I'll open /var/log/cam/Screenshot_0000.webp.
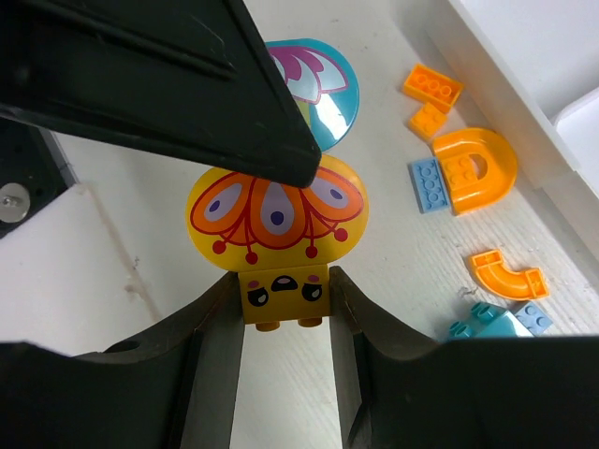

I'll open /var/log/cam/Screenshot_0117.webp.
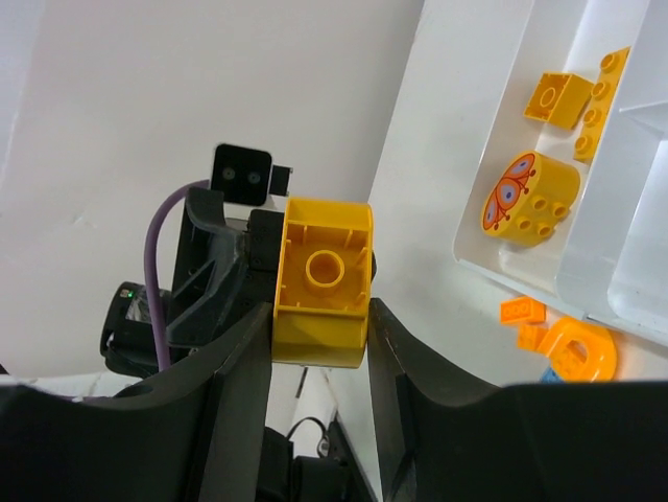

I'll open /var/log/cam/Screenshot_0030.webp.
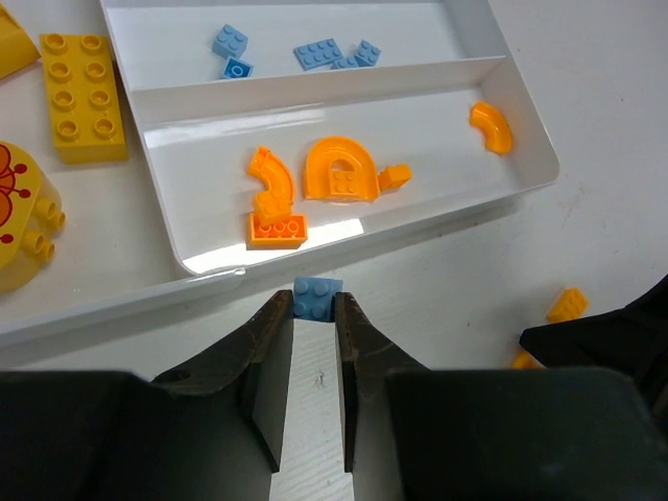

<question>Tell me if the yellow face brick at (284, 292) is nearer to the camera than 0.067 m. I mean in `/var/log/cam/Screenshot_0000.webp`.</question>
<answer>no</answer>
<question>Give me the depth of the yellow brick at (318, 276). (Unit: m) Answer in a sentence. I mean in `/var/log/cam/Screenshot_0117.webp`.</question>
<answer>From the lens, the yellow brick at (318, 276) is about 0.152 m away.</answer>
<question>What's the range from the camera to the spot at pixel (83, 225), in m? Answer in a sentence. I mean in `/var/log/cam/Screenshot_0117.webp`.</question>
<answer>From where the picture was taken, the spot at pixel (83, 225) is about 0.649 m away.</answer>
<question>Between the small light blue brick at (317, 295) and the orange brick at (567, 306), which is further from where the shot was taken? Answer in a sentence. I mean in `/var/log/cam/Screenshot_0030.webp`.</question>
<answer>Measured from the camera, the farther of the orange brick at (567, 306) and the small light blue brick at (317, 295) is the orange brick.</answer>
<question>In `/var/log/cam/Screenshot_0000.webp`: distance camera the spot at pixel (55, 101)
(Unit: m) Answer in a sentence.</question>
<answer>From the look of it, the spot at pixel (55, 101) is 0.079 m from the camera.</answer>
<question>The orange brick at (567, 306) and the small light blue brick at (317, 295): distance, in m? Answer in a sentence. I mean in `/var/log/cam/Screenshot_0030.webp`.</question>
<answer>A straight line from the orange brick at (567, 306) to the small light blue brick at (317, 295) would be 0.227 m long.</answer>
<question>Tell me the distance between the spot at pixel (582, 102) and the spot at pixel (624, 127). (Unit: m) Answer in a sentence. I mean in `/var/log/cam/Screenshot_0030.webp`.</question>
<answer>In the real scene, the spot at pixel (582, 102) and the spot at pixel (624, 127) are separated by 0.054 m, point to point.</answer>
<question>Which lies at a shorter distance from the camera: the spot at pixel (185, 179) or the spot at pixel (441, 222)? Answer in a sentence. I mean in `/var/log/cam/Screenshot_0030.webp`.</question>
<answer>Comparing the spot at pixel (185, 179) and the spot at pixel (441, 222), the smaller distance from the camera belongs to the spot at pixel (185, 179).</answer>
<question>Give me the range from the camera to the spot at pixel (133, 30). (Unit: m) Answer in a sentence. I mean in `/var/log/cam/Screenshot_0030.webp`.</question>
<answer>The spot at pixel (133, 30) sits 0.239 m from the camera.</answer>
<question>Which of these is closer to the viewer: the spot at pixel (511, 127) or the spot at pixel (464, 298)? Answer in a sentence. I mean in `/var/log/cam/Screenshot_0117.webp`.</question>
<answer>Depth-wise, of the spot at pixel (511, 127) and the spot at pixel (464, 298), the nearer is the spot at pixel (511, 127).</answer>
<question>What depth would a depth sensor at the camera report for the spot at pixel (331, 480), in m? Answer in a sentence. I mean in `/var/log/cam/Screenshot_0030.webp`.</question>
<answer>The estimated depth of the spot at pixel (331, 480) from the camera is 0.222 m.</answer>
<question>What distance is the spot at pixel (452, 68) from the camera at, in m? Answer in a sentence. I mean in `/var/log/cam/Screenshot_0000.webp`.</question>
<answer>Relative to the camera, the spot at pixel (452, 68) sits at a depth of 0.224 m.</answer>
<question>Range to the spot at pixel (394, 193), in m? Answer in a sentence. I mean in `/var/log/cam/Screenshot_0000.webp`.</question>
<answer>The picture puts the spot at pixel (394, 193) at a depth of 0.227 m.</answer>
